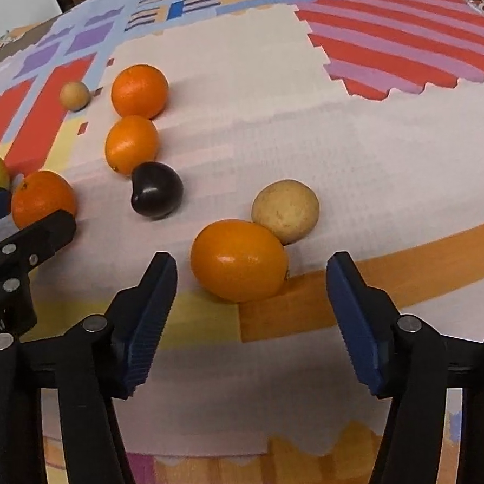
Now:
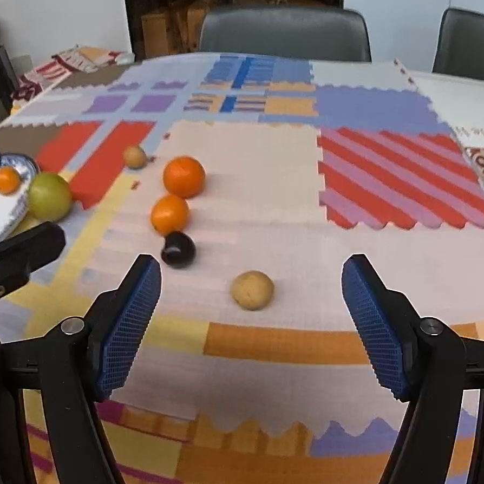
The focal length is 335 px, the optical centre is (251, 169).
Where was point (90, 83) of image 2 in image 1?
[18, 49]
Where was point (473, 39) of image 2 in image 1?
out of view
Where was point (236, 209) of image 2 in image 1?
[222, 113]
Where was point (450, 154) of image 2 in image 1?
[456, 5]
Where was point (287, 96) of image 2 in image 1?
out of view
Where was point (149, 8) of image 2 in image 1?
out of view
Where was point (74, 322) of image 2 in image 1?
on the gripper
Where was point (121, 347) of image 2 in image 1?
on the gripper
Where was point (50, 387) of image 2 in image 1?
on the gripper
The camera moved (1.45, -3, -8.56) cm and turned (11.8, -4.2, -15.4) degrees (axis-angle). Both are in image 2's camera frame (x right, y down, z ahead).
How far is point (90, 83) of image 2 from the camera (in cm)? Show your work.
Same point in image 1: (18, 49)
Lens distortion: too large to triangulate
Depth ~ 59.7 cm
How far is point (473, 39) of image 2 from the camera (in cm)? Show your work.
Same point in image 1: out of view, so can't triangulate
Depth ~ 66.9 cm
